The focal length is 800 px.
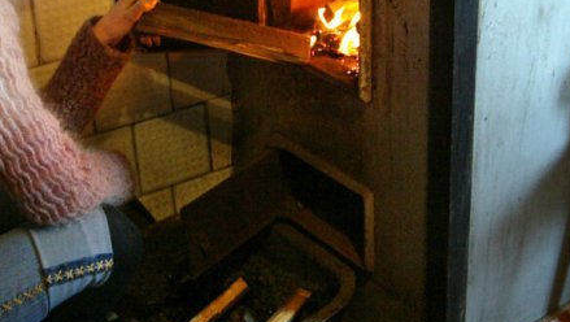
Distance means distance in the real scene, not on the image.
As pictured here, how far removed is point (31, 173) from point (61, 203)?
85 millimetres

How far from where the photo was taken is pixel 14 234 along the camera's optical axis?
1.37 metres

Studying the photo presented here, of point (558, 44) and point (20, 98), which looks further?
point (558, 44)

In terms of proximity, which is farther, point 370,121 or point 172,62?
point 172,62

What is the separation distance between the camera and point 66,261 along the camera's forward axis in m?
1.38

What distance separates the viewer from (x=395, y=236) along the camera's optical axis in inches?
70.5

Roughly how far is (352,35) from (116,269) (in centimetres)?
78

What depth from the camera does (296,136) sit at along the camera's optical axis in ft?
6.58

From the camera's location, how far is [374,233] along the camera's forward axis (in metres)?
1.85

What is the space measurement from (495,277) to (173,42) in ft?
2.89

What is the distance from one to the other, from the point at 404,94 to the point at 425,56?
0.37 ft

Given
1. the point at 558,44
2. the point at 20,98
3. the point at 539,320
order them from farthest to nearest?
the point at 539,320, the point at 558,44, the point at 20,98

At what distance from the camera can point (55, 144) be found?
131 cm

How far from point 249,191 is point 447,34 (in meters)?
0.76

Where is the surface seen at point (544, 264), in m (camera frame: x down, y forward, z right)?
(0.24, 1.89, 0.61)

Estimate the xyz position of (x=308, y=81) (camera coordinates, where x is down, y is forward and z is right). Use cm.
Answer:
(-19, 189, 6)

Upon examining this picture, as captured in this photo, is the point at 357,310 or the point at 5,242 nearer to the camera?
the point at 5,242

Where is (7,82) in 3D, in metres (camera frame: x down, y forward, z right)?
(-0.12, 1.21, -0.42)

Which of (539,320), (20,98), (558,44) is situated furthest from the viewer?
(539,320)

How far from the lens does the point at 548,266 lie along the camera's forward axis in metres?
1.90

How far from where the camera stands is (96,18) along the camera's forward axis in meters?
1.73

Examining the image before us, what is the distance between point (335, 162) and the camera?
1.89m

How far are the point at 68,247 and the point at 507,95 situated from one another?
0.88m
